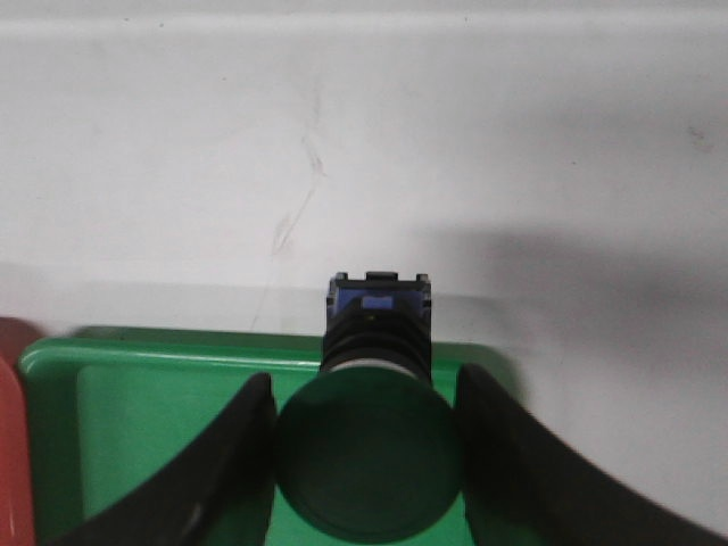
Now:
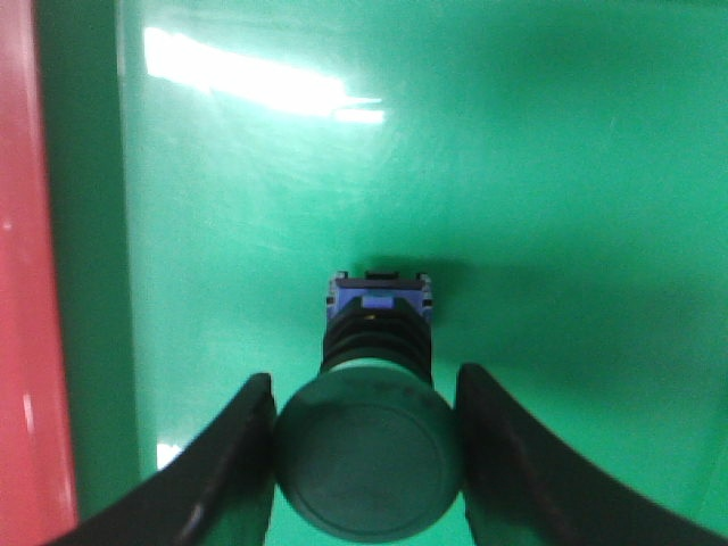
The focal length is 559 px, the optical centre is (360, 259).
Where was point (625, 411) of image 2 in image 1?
out of view
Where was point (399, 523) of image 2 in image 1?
moved
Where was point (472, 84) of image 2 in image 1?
hidden
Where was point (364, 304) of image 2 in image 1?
moved
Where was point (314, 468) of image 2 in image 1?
moved
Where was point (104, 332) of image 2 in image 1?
out of view
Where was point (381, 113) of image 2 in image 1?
hidden
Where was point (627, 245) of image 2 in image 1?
hidden
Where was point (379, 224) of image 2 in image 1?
hidden
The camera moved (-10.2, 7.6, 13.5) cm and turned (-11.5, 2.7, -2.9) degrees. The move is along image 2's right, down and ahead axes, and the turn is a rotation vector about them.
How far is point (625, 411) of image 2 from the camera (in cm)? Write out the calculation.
Match in image 1: out of view, so can't triangulate
Depth by eye ≈ 19.6 cm
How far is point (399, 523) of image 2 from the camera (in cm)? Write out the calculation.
Match in image 1: it moved, so can't triangulate
Depth by eye ≈ 11.2 cm
